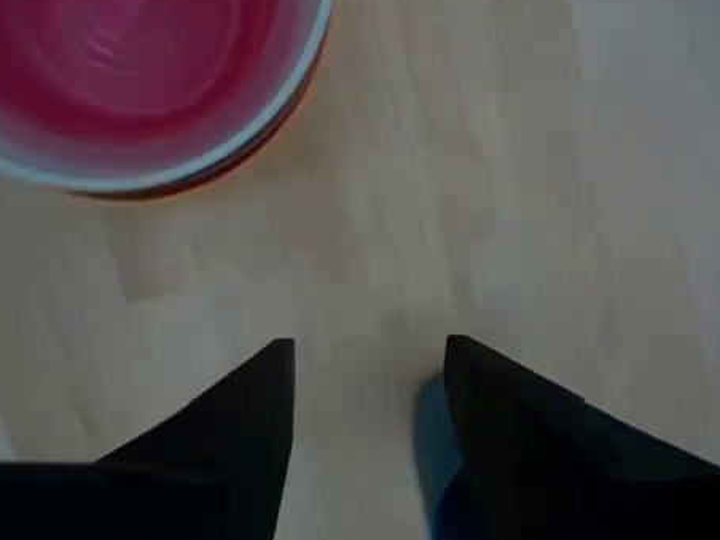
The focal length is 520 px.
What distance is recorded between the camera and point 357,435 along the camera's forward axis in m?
0.282

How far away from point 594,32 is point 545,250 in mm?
112

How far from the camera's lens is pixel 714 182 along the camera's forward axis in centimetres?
28.3

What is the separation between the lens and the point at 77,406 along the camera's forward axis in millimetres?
266

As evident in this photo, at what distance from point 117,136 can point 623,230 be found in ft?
0.816

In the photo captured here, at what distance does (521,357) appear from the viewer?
28.5cm

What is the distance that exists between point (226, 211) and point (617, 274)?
0.681ft

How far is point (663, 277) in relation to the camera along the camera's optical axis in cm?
28.7

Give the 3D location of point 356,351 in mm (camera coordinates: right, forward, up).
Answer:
(-3, 276, -43)

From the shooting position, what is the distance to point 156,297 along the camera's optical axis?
263mm

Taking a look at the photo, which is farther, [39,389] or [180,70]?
[39,389]

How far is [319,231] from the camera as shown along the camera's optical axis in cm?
26.7

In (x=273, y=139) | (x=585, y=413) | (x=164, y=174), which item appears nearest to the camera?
(x=585, y=413)

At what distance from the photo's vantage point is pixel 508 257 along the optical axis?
27.8 cm

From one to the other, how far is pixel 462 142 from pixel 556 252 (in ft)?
0.250

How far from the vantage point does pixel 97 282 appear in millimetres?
260

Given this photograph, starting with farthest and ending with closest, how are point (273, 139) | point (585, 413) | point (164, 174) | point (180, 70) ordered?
point (273, 139) > point (180, 70) > point (164, 174) > point (585, 413)

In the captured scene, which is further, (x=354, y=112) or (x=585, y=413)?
(x=354, y=112)

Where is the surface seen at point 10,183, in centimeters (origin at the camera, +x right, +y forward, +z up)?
(-17.8, 25.0, 4.4)

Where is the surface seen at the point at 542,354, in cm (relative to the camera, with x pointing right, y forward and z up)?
(9.7, 28.6, -4.5)

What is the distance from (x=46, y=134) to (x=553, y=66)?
0.768ft

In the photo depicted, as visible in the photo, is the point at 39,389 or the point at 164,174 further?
the point at 39,389

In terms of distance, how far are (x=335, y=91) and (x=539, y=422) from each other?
0.730 feet
